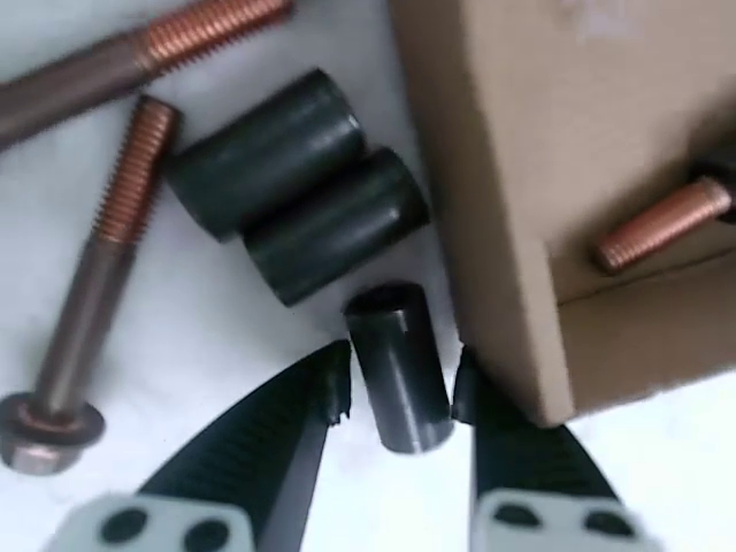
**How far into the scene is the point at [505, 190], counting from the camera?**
7 cm

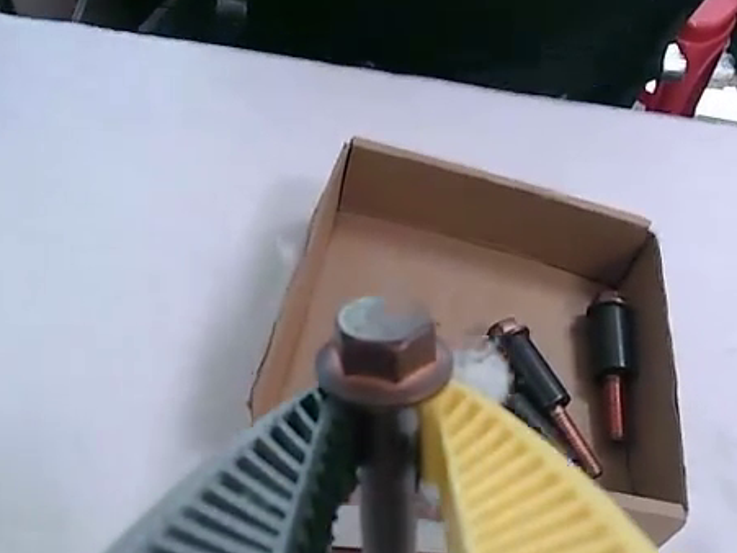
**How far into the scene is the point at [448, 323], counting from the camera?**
35 cm

